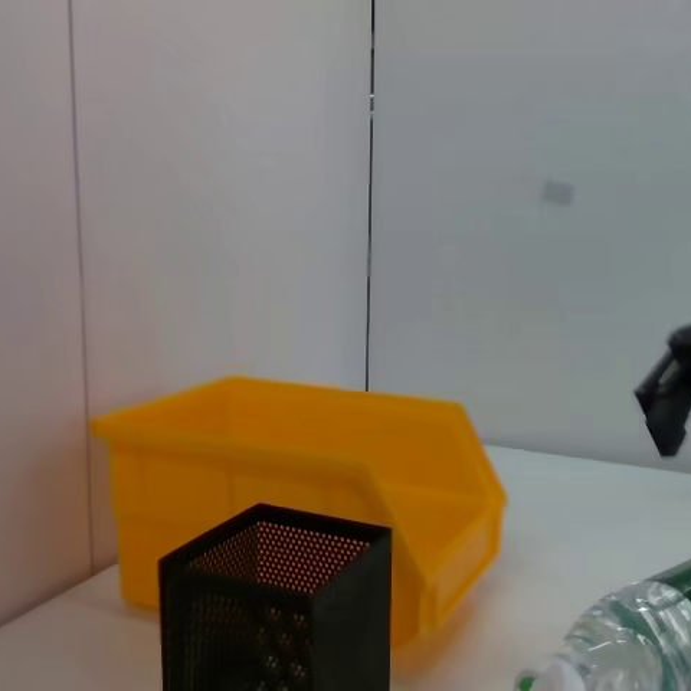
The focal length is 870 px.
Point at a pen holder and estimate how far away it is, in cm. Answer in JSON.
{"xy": [277, 598], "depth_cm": 33.0}
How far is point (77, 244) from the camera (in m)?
0.550
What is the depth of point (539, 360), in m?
0.883
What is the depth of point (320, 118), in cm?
80.7
